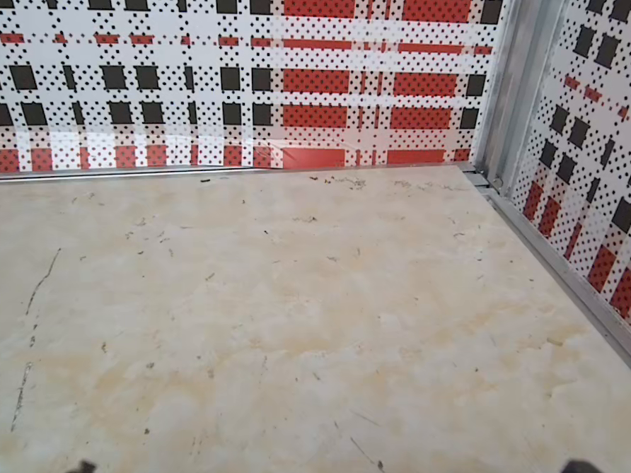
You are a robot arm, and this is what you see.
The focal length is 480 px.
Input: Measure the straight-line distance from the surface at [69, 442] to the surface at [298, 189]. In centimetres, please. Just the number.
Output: 27.5
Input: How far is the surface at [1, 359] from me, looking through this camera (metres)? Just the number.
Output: 0.272
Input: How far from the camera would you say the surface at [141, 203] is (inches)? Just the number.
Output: 16.2
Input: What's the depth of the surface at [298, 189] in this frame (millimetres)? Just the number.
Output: 450
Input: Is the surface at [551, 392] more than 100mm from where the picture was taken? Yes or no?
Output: yes
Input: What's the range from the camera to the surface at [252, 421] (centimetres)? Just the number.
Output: 24.8
